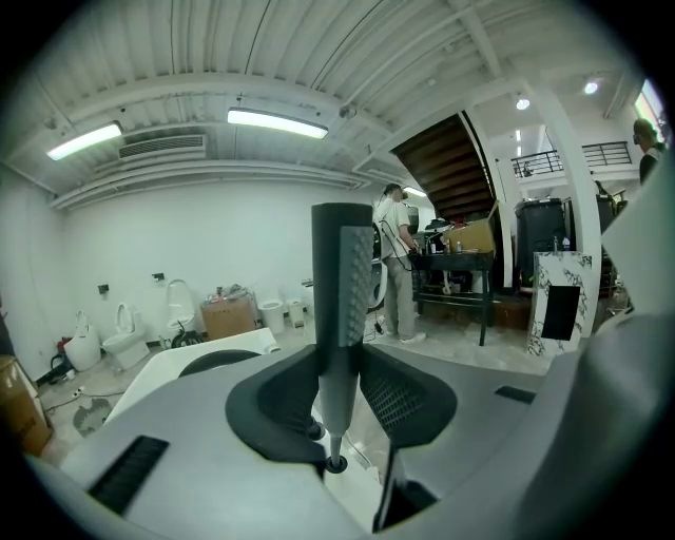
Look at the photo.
Q: how far away is the surface at <464, 266> from the camera in this shot
In feet, please.
A: 5.4 ft
Q: how far away is the surface at <334, 172> from the camera in this shot
In feet, please.
A: 12.8 ft
Q: how far away is the surface at <394, 159> from the camera in this shot
In feet, please.
A: 12.2 ft
Q: how far away is the surface at <284, 302> from the camera in this shot
In feet, please.
A: 11.1 ft
Q: how far away is the surface at <436, 320> from the camera in this shot
In feet, please.
A: 8.1 ft
Q: how far away is the surface at <294, 145> from the camera in this shot
In feet, please.
A: 9.8 ft
Q: How far off is the surface at <452, 164> from whoever took this picture? In feet, please.
A: 10.1 ft
